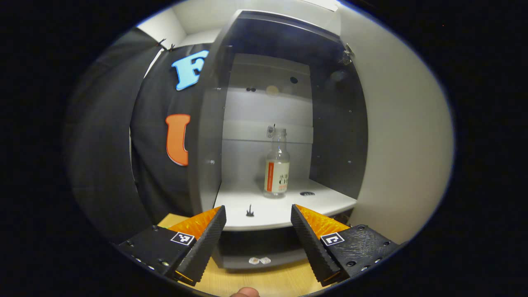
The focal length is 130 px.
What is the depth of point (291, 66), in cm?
44.1
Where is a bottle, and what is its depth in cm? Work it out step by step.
Location: (277, 157)
Endpoints: (266, 162), (289, 163)
Size in pixels = √((289 − 266)² + (163 − 162)²) = 23 px
Real size ≈ 5.6 cm
Depth = focal length × real size / size in pixels = 130 × 5.6 / 23 = 31.7 cm
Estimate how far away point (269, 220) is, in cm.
19.2
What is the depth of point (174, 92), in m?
0.534
